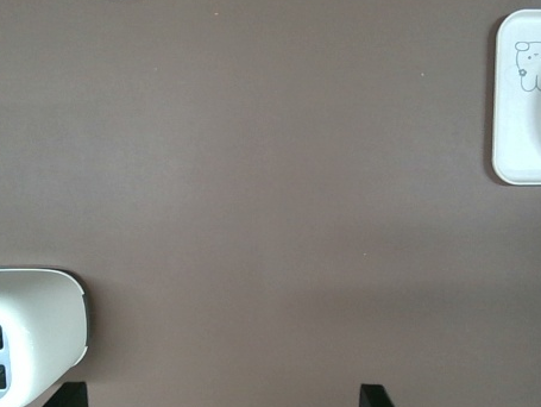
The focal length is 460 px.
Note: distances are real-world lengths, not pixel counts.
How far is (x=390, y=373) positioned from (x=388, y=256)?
160 mm

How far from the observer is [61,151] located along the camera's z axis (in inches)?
23.42

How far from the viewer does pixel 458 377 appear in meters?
0.622

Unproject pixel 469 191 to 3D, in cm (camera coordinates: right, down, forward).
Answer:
(26.2, -1.6, 62.1)

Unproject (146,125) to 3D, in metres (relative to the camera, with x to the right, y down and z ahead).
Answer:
(-0.161, -0.100, 0.600)

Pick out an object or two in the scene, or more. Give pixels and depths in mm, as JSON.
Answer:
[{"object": "tray", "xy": [524, 137], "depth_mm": 621}]

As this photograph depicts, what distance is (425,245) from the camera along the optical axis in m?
0.619

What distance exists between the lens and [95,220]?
597mm

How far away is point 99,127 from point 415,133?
41.2 centimetres

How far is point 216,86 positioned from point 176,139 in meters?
0.086

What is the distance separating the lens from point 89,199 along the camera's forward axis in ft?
1.958

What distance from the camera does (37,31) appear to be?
593mm

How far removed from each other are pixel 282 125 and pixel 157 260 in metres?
0.241

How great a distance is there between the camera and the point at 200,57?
60.3 centimetres

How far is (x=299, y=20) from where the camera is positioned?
609mm
